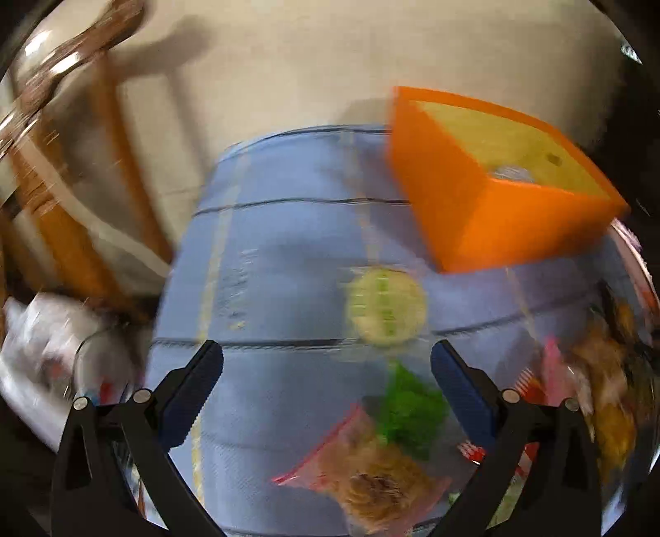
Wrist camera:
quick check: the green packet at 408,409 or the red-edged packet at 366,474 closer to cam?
the red-edged packet

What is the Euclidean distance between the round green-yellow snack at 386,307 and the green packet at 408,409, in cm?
My estimate is 7 centimetres.

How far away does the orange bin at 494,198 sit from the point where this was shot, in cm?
I'd say 14 centimetres.

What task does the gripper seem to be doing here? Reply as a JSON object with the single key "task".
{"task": "picking up small wrapped packets from a cloth-covered surface, perhaps to sort them into a container"}

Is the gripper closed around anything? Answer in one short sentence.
No, its two fingers are apart with nothing held between them.

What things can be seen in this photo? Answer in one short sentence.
There is an open orange box, a blue cloth with dark and yellowish lines, several small wrapped packets, a white plastic bag, some wooden furniture and a black two-fingered gripper.

